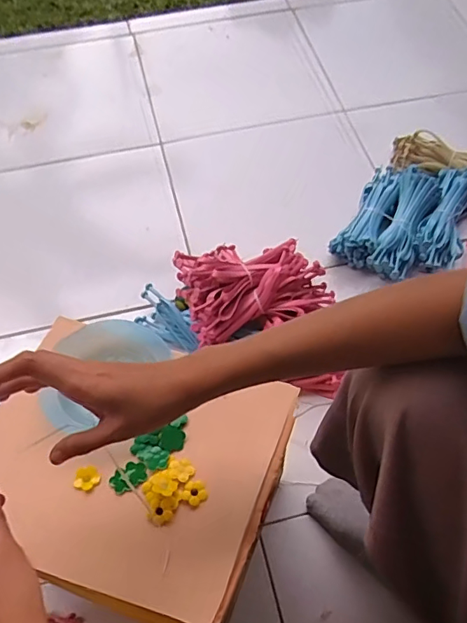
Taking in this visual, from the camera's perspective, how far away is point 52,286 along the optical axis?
2.386 m

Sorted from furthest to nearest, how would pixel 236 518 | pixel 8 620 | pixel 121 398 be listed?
pixel 236 518, pixel 121 398, pixel 8 620

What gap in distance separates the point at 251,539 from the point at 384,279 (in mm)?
549

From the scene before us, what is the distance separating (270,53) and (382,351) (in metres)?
1.167

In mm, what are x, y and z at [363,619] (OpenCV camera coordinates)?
(163, 384, 580)

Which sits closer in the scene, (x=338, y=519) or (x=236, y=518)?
(x=236, y=518)

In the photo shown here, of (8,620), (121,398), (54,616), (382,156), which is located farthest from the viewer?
(382,156)

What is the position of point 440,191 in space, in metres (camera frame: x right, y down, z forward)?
(0.352, -0.197, 0.883)

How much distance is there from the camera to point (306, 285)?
0.795 metres

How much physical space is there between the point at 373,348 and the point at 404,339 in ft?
0.071

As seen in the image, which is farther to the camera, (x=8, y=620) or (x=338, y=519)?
(x=338, y=519)

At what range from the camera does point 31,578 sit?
11.58 inches

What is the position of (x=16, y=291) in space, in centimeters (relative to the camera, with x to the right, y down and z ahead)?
(-95.4, -7.4, 231.7)

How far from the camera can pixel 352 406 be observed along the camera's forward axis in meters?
0.402

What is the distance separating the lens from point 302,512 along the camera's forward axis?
2.147 feet

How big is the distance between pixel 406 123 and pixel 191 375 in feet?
3.335

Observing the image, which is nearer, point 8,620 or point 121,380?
point 8,620

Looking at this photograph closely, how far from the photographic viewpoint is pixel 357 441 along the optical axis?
0.396 m

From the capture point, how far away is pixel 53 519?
440 millimetres

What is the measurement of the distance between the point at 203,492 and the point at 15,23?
1748 mm

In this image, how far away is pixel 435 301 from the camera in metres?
0.337

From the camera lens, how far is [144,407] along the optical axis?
1.138 ft

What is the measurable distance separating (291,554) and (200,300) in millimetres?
376
